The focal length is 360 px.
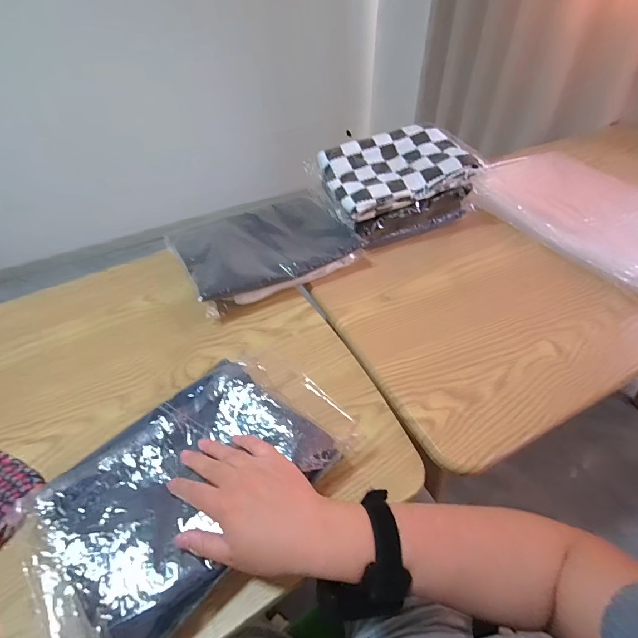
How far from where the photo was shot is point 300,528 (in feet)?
0.916

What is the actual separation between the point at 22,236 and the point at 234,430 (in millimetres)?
2388

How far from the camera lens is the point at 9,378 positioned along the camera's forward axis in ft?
1.640

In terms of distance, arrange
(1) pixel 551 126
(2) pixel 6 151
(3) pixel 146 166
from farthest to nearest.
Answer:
(3) pixel 146 166
(2) pixel 6 151
(1) pixel 551 126

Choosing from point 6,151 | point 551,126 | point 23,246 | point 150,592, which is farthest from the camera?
point 23,246

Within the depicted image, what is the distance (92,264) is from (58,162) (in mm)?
597

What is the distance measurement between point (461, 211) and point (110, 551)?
0.730m

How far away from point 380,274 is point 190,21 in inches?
86.24

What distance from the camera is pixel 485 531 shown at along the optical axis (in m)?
0.287

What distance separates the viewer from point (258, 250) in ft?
1.974

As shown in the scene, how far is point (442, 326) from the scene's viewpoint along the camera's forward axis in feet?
1.813

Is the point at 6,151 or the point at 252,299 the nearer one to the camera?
the point at 252,299

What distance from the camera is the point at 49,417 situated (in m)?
0.458

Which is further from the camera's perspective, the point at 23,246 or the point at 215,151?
the point at 215,151

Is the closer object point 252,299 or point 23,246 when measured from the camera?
point 252,299

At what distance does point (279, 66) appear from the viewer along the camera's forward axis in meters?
2.044

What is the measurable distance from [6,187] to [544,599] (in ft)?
8.648

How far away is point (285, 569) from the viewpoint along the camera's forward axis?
0.269 m

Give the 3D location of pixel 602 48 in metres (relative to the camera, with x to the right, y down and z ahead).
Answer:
(0.797, -0.761, 1.011)

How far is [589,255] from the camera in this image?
0.621 meters

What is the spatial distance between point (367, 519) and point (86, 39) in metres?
2.636

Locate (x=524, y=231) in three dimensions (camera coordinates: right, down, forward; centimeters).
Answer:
(39.1, -16.7, 68.6)

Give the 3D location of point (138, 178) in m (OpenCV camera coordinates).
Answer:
(-1.172, -0.915, 2.341)
